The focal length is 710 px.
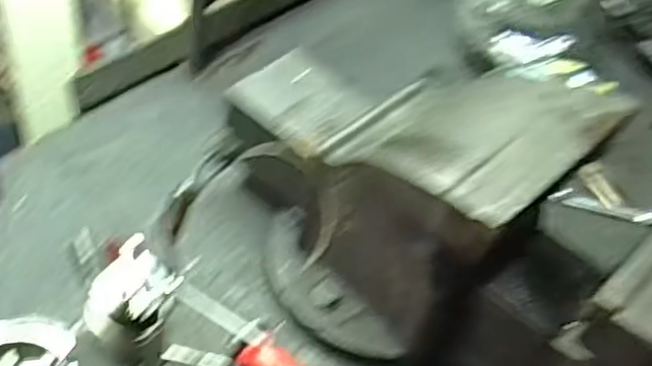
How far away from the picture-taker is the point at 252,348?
0.670 metres

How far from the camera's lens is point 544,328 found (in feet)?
1.997

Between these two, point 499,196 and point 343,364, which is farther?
point 343,364

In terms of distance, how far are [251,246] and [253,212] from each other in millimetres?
46

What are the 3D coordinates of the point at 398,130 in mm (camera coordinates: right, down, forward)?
(62, -45, 650)

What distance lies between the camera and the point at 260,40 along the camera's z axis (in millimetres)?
1057

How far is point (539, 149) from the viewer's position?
57.8 cm

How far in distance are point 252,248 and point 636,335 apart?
0.439 metres

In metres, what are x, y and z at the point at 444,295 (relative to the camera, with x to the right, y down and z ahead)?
(0.102, 0.100, 0.638)

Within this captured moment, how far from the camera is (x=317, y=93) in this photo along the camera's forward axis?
0.787m

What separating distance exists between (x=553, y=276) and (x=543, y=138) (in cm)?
13.4

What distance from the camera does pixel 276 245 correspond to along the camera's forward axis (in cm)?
77.6

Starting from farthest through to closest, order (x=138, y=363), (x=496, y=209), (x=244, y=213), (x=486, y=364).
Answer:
(x=244, y=213), (x=486, y=364), (x=496, y=209), (x=138, y=363)

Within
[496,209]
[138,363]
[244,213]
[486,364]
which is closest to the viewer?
[138,363]

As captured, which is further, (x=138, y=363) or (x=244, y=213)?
(x=244, y=213)

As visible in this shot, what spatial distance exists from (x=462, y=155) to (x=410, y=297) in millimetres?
160

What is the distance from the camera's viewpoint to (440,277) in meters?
0.621

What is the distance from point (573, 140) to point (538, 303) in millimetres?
142

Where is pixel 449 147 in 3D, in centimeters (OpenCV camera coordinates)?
(9.6, -2.7, 59.3)

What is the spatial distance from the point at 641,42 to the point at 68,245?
0.906 meters

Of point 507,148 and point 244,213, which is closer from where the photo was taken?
point 507,148

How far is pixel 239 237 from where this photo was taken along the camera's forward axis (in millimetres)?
825

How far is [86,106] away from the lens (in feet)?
3.035
